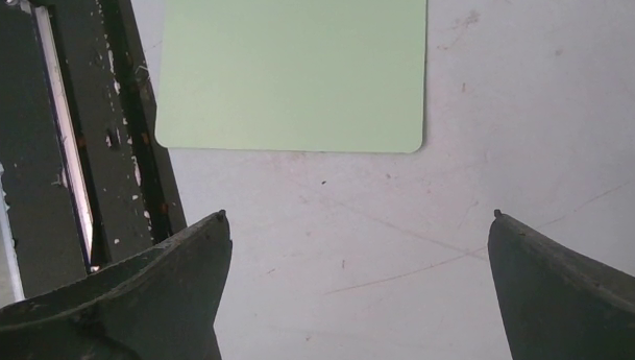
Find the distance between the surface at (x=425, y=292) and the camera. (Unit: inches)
~13.2 in

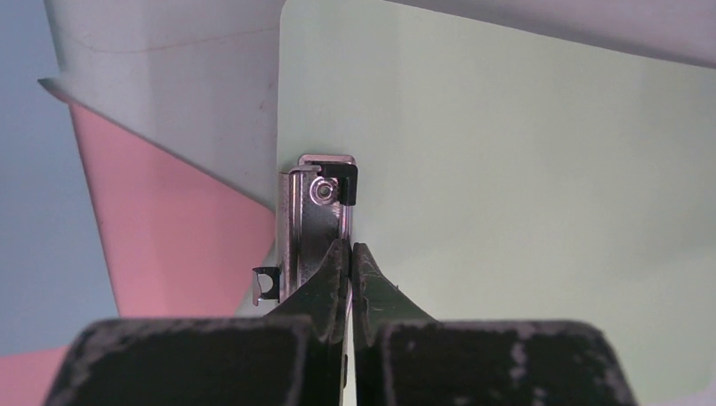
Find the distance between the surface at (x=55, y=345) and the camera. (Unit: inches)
~8.8 in

